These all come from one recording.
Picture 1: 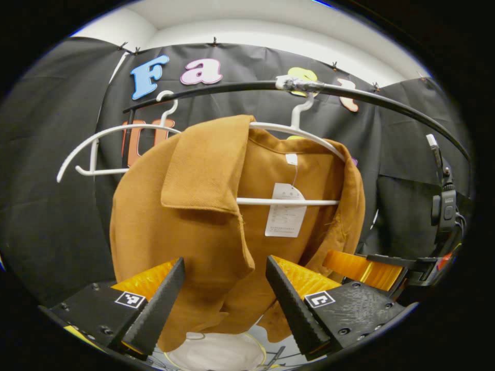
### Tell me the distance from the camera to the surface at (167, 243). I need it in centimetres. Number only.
14.0

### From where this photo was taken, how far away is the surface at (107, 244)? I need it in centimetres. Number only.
70.8

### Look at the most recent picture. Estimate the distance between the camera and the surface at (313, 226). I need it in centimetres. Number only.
21.4

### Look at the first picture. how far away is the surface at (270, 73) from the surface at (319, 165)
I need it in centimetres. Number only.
73.6

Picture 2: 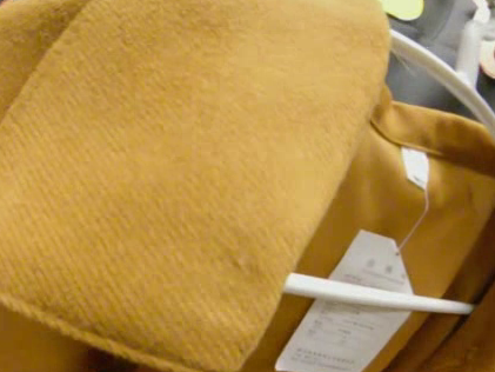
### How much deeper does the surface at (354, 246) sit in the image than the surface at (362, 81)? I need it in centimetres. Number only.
7.0

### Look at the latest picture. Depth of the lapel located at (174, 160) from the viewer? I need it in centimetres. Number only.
5.3

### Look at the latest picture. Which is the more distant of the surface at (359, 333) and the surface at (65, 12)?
surface at (359, 333)

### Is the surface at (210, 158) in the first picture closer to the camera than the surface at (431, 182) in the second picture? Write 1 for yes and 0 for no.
1

